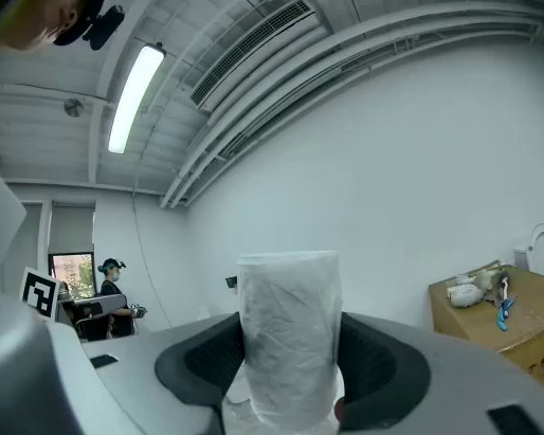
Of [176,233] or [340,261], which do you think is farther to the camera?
[176,233]

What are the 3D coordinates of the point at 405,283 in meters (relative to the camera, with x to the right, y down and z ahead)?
(1.010, 0.484, 0.907)

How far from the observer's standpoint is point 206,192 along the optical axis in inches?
103.35

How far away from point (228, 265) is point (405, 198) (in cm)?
218.4

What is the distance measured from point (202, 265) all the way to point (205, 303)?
72.0 cm

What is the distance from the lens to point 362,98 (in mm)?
1195

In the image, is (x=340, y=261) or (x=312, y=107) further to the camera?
(x=312, y=107)

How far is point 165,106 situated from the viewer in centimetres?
146.8

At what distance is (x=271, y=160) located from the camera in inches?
70.93

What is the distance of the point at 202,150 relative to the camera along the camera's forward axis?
1839 mm

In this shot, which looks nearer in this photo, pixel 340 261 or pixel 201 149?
pixel 340 261

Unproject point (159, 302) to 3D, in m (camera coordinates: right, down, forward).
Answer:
(-1.855, 1.319, 2.108)

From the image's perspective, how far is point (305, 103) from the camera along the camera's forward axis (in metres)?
1.493

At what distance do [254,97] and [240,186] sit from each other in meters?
1.070

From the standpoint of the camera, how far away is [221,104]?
1.457 metres

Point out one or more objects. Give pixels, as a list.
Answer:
- wrapped roll (288, 331)

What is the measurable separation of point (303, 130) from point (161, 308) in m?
3.215

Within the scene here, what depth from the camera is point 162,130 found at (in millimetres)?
1752
